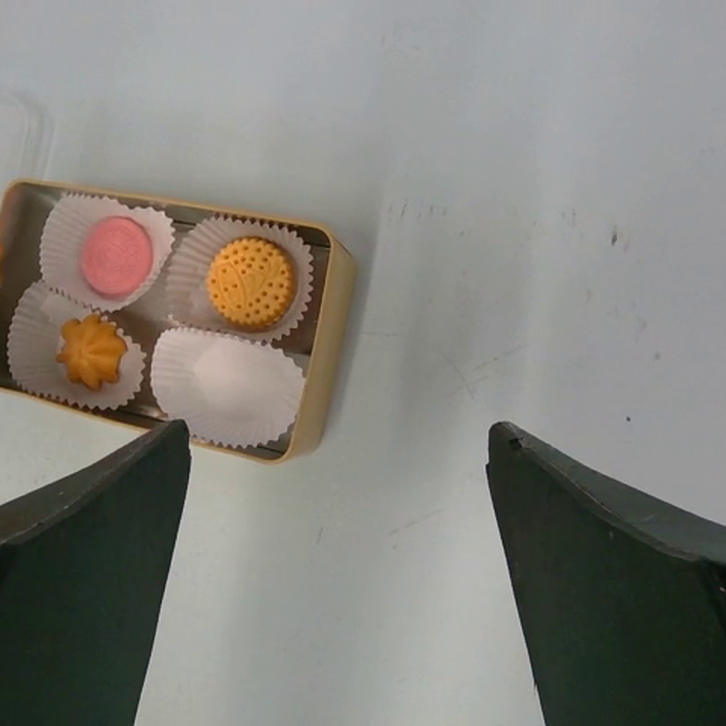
The round orange cookie near (x=251, y=288) stays put; if you carried the pink cookie near (x=117, y=250) there, would you move it right or left across the image?
Right

gripper goes 0.1 metres forward, fingertips short of the round orange cookie near (x=251, y=288)? Yes or no?
Yes

